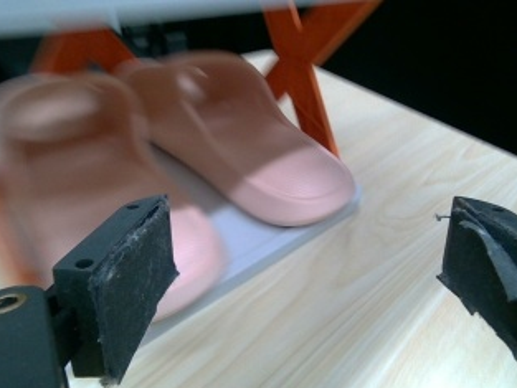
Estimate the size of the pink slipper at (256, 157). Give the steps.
Physical size ≈ 17.8 cm
Endpoints: (161, 63), (319, 220)
Apparent size = √((319 - 161)² + (220 - 63)²) = 223 px
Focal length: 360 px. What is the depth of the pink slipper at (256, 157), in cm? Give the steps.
Distance from the camera = focal length × physical size / apparent size = 360 × 17.8 / 223 = 28.7 cm
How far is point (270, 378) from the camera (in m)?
0.186
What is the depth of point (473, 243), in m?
0.085
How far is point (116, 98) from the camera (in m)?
0.242
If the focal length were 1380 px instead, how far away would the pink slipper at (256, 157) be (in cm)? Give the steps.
Distance from the camera = focal length × physical size / apparent size = 1380 × 17.8 / 223 = 110.2 cm
